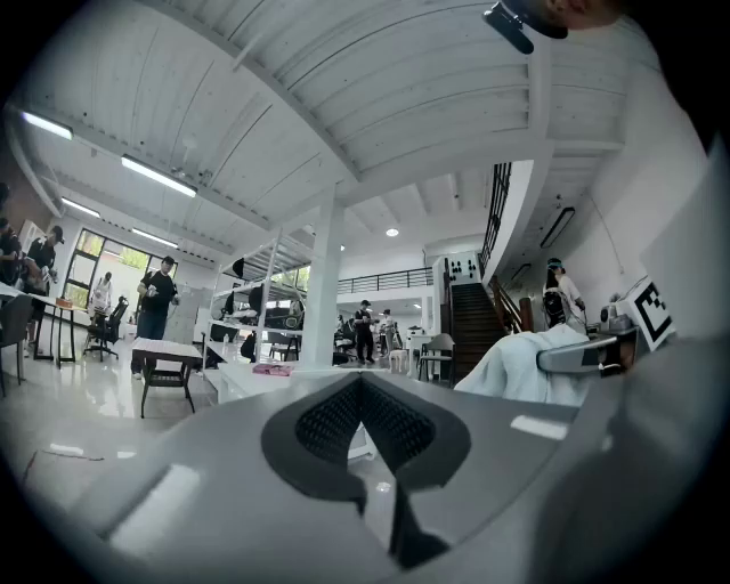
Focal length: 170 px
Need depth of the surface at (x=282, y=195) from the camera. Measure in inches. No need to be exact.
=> 89 in.
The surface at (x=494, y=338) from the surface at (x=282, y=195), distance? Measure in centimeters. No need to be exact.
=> 528 cm.
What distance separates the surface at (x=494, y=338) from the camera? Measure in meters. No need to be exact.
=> 3.53 m.
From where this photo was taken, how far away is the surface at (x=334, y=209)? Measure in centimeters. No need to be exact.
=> 198 cm.
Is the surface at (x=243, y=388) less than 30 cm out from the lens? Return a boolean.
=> False
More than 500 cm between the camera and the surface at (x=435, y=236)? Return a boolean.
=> True
